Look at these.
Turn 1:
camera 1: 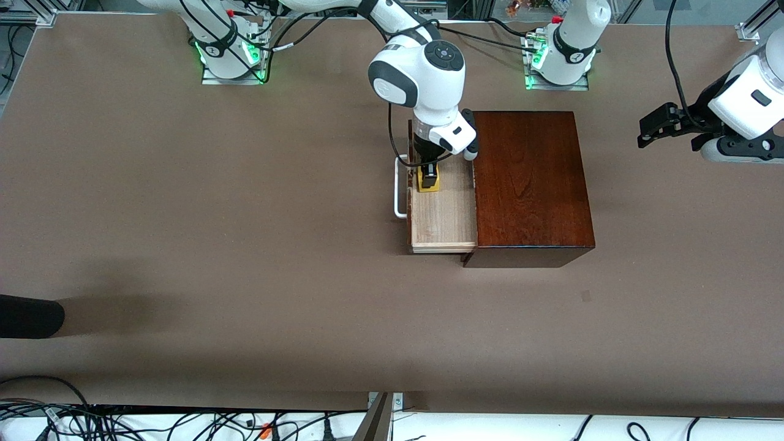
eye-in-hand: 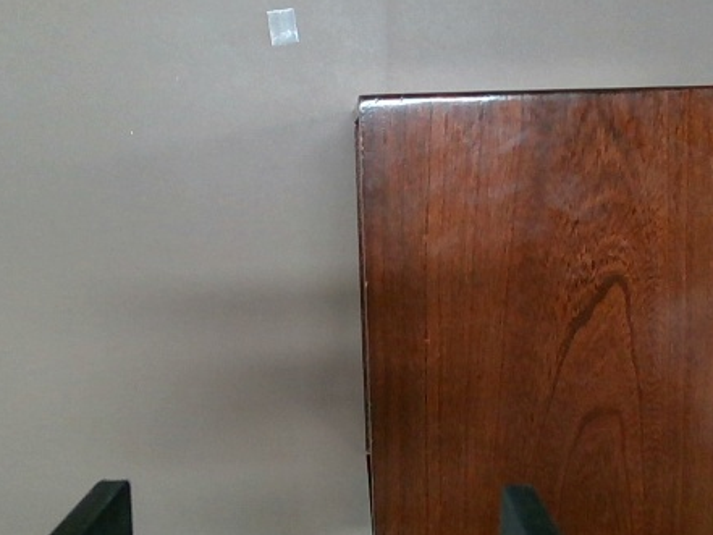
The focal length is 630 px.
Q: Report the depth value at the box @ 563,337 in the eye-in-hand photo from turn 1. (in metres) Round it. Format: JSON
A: {"value_m": 0.40}
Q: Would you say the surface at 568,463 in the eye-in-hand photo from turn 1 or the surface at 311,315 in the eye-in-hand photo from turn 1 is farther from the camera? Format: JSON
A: {"value": "surface at 311,315 in the eye-in-hand photo from turn 1"}
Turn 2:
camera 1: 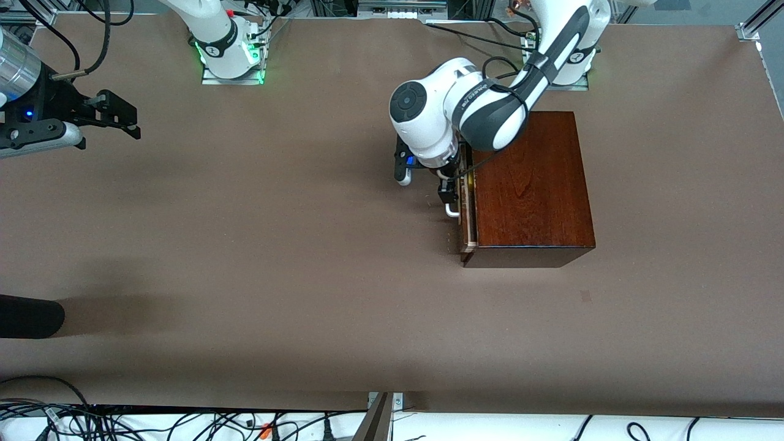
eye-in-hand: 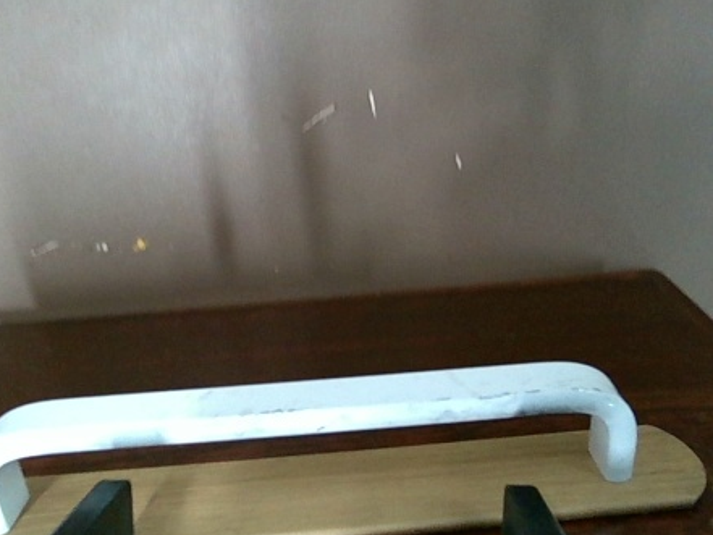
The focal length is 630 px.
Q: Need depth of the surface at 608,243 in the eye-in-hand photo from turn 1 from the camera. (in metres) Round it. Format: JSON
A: {"value_m": 0.38}
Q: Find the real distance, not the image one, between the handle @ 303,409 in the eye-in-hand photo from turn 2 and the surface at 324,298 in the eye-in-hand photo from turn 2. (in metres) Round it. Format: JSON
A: {"value_m": 0.15}
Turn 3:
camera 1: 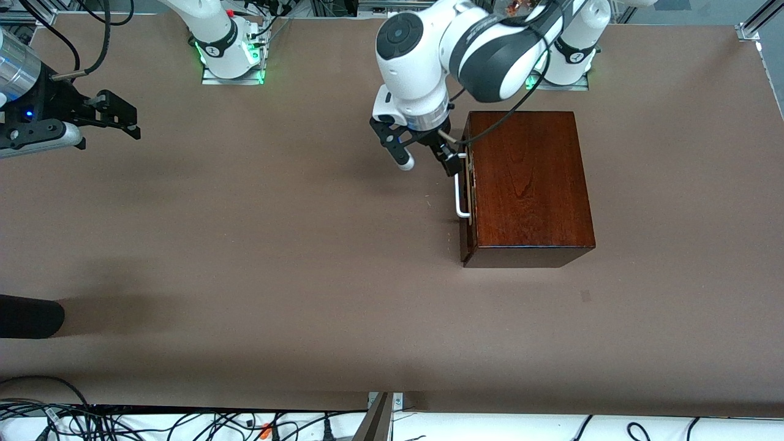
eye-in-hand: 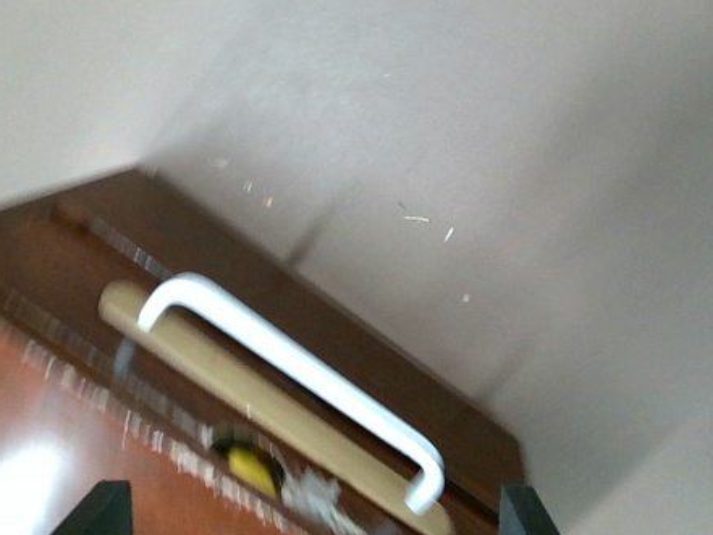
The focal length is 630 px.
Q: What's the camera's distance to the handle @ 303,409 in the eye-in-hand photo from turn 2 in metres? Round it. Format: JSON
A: {"value_m": 0.16}
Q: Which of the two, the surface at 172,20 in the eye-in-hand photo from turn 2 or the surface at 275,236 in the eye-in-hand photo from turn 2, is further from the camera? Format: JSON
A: {"value": "surface at 275,236 in the eye-in-hand photo from turn 2"}
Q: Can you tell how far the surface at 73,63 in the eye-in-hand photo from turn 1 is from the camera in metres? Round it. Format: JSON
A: {"value_m": 0.55}
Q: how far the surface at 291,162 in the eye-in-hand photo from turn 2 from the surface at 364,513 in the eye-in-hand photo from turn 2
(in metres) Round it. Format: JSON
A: {"value_m": 0.16}
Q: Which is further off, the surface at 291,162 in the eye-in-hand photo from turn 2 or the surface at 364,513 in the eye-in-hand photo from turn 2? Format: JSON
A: {"value": "surface at 291,162 in the eye-in-hand photo from turn 2"}
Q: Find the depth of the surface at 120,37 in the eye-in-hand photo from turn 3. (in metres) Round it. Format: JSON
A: {"value_m": 0.41}
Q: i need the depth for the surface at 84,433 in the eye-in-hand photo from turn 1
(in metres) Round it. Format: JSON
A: {"value_m": 0.62}
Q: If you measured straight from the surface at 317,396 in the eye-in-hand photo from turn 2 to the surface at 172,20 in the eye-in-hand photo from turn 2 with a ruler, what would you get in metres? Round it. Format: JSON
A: {"value_m": 0.17}
